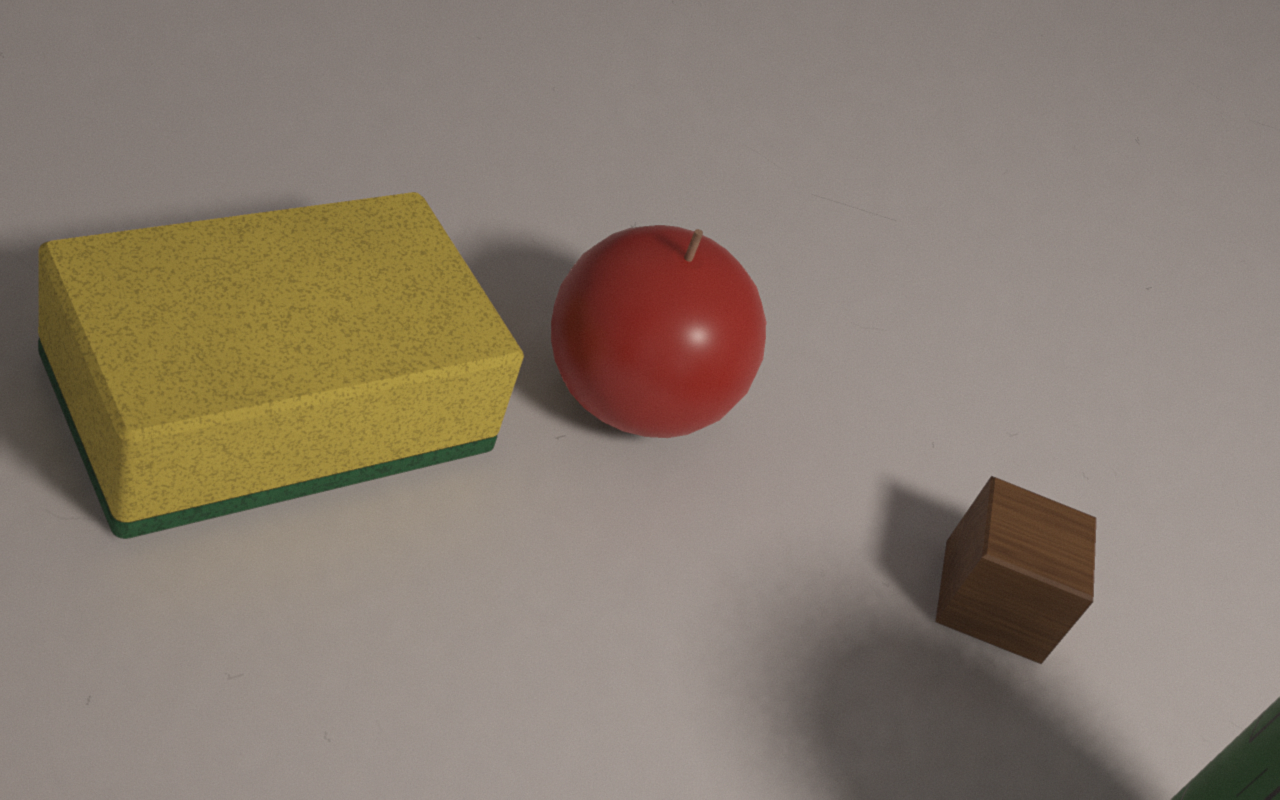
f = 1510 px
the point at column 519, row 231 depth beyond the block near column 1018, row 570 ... 0.091 m
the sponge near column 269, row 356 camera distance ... 0.387 m
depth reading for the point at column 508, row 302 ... 0.487 m
